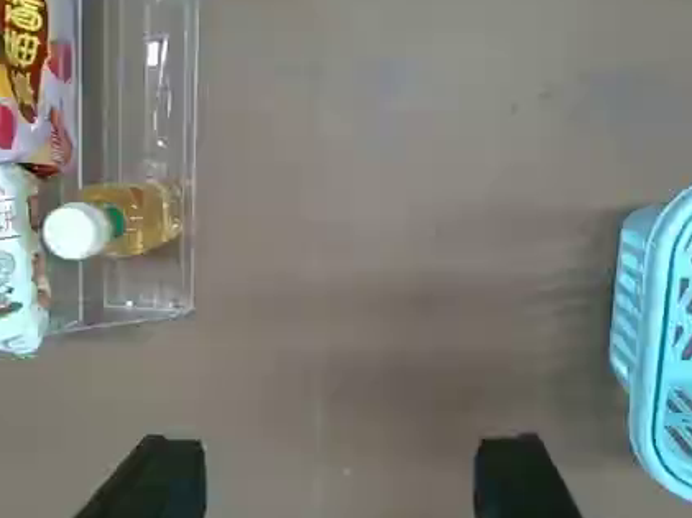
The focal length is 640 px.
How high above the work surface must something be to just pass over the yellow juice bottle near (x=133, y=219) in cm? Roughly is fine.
16 cm
